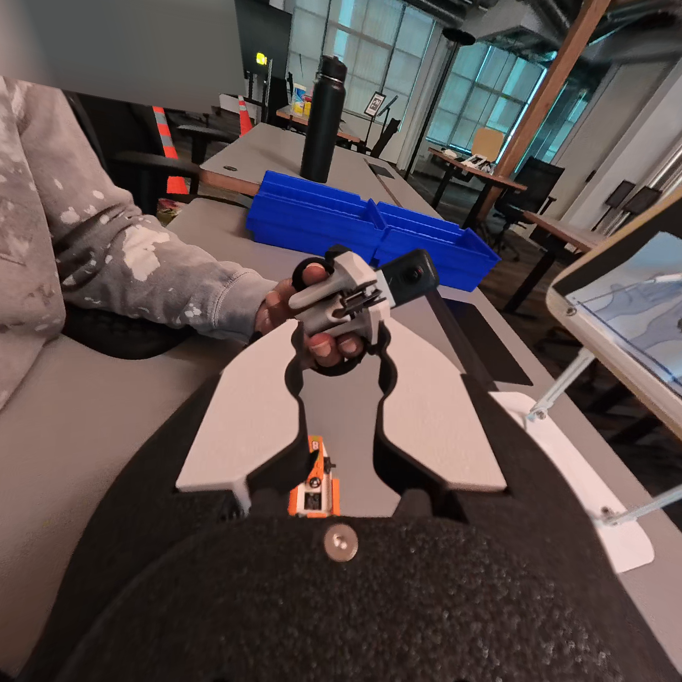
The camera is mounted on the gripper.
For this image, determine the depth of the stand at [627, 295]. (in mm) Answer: 302
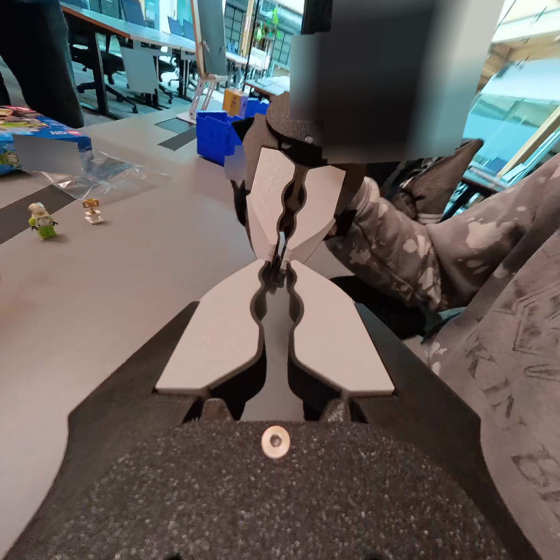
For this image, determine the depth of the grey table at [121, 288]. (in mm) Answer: 274
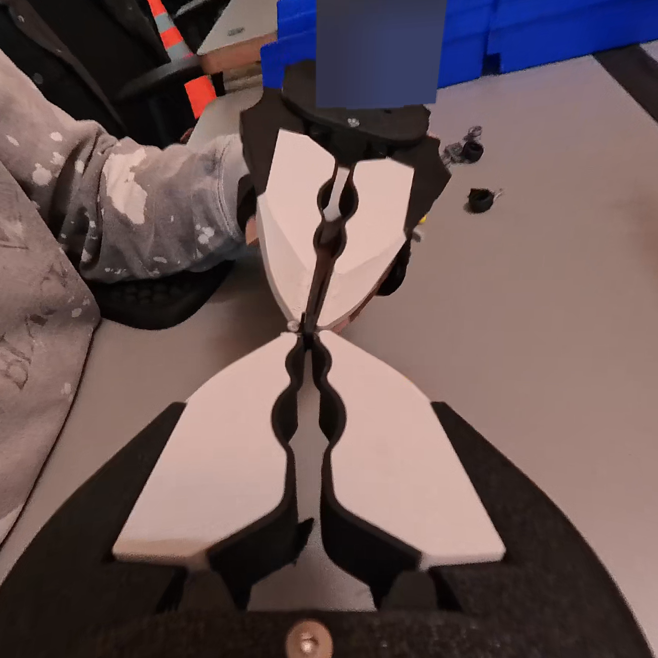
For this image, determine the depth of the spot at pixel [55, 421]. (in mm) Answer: 311
